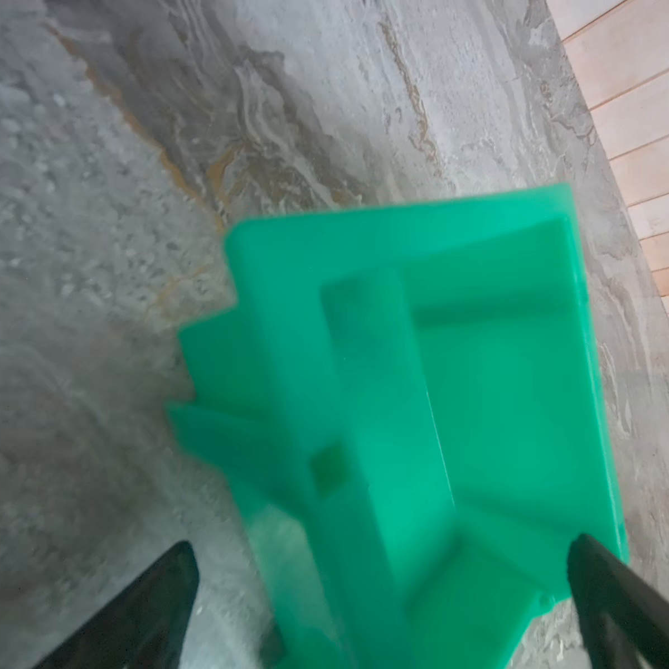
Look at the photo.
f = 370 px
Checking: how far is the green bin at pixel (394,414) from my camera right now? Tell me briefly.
Depth: 17.0 cm.
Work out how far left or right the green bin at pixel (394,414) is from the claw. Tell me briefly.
0.7 cm right.
